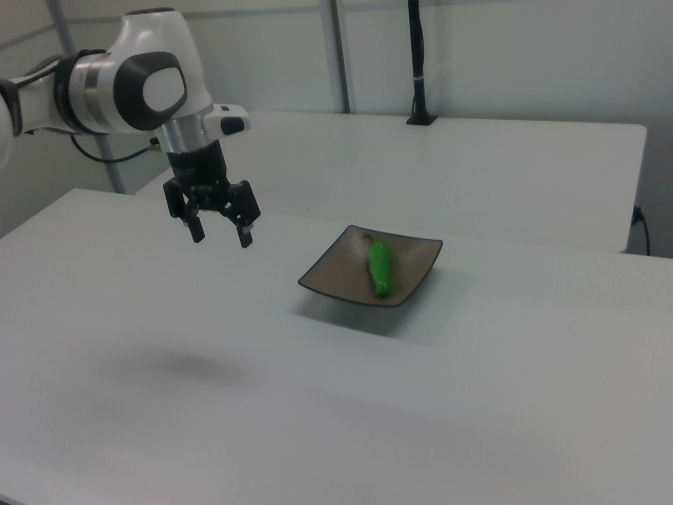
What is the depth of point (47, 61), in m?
0.797
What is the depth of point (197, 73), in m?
0.837
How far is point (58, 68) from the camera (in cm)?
77.7
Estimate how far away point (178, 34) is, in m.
0.804
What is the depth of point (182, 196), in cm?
98.4
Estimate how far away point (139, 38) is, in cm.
76.9
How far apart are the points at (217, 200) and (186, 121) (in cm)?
12.9
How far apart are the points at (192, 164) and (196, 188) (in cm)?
6.1
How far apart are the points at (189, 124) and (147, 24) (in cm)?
13.3
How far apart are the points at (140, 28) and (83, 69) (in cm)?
8.5
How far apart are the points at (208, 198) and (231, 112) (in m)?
0.130
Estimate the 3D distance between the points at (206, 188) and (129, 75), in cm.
22.6
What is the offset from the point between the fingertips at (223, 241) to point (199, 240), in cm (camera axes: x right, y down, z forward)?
-4.1, -0.2, 1.6
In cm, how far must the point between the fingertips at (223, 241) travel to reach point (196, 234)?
4.6
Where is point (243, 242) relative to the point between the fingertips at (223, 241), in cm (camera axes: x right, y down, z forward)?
3.6, 0.2, -3.5
